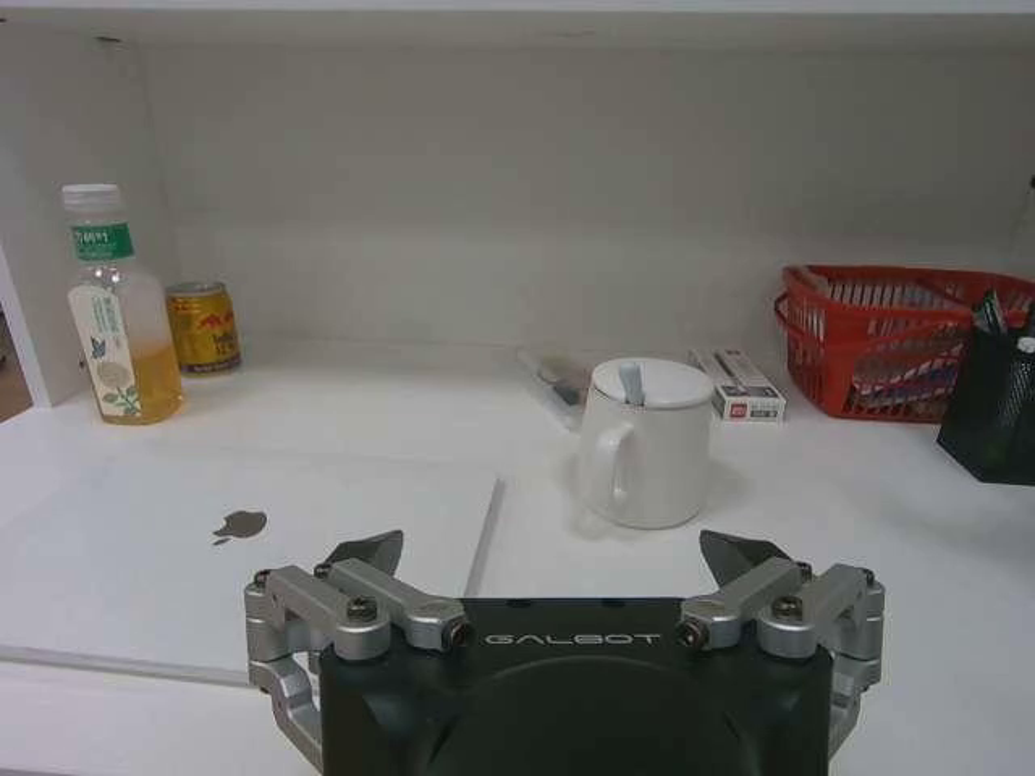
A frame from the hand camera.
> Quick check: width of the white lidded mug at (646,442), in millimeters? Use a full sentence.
Measured across, the white lidded mug at (646,442) comes to 88 millimeters.
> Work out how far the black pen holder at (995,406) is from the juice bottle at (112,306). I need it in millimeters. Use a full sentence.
The juice bottle at (112,306) lies at a distance from the black pen holder at (995,406) of about 717 millimeters.
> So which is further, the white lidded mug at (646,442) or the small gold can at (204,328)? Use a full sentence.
Of the white lidded mug at (646,442) and the small gold can at (204,328), the one farther from the camera is the small gold can.
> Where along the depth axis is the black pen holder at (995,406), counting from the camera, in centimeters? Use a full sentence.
The black pen holder at (995,406) is at a depth of 49.9 centimeters.
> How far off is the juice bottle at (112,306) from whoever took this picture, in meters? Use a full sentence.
Seen from the camera, the juice bottle at (112,306) lies at a depth of 0.523 meters.
